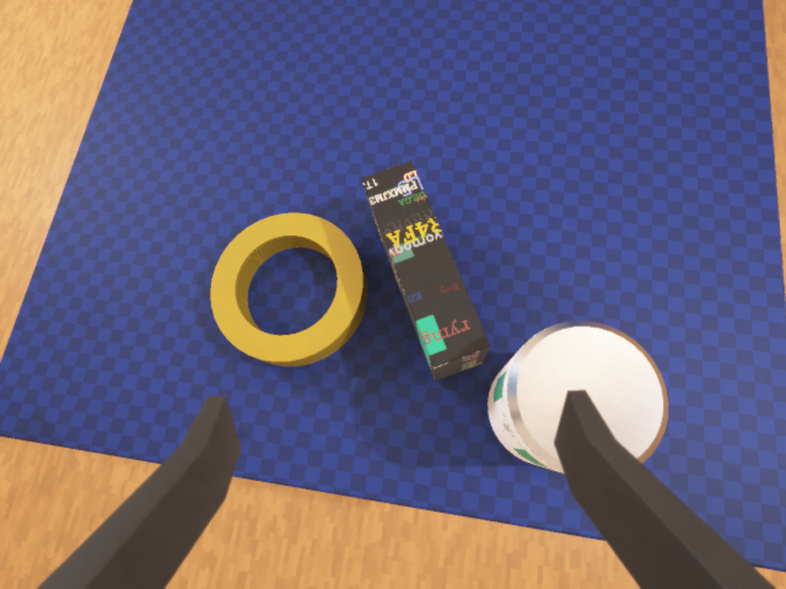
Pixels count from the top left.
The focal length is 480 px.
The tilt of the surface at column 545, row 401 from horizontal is 0 degrees.
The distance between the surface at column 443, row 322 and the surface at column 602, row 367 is 0.090 meters.
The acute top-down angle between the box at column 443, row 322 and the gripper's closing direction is 71 degrees.
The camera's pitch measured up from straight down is 17 degrees.
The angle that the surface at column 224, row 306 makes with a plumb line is 90 degrees.
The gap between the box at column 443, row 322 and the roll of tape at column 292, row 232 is 0.020 meters.
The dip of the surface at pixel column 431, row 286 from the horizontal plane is 0 degrees.
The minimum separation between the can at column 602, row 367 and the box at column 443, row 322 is 0.013 meters.
